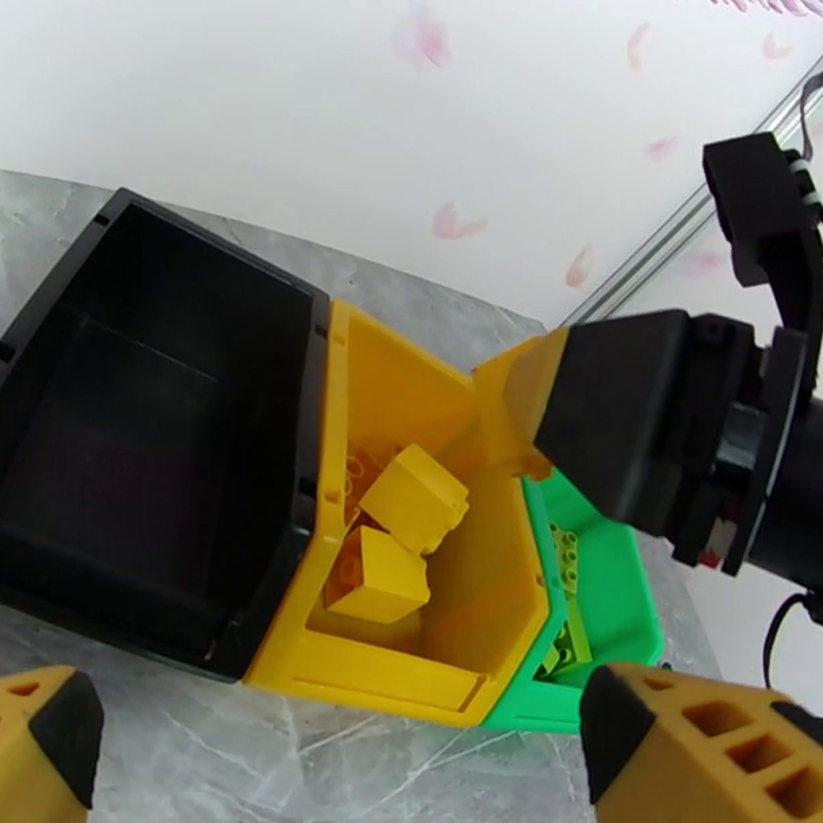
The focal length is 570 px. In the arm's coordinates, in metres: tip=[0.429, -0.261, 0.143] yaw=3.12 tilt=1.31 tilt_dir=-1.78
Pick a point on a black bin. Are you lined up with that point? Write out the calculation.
Black bin: at (225, 265)
Going straight down, the gripper lands at: (143, 769)
Error right in the image ≈ -0.027 m (measured in the arm's xy plane; from this camera angle, the point appears right of the landing spot)
Error up in the image ≈ 0.207 m
Image right, in the arm's axes = (cos(yaw), sin(yaw)) = (cos(3.12), sin(3.12)) = (-1.000, 0.022)
Image up, in the arm's axes = (-sin(yaw), cos(yaw)) = (-0.022, -1.000)
Move = error right × image right + error up × image up = -0.027 × (-1.000, 0.022) + 0.207 × (-0.022, -1.000) = (0.022, -0.208) m
Goal = tip + move = (0.429, -0.261) + (0.022, -0.208) = (0.451, -0.469) m
Distance to move = √(0.022² + (-0.208)²) = 0.209 m
Lined up (within 0.02 m)? 0.209 ≥ 0.02, so no
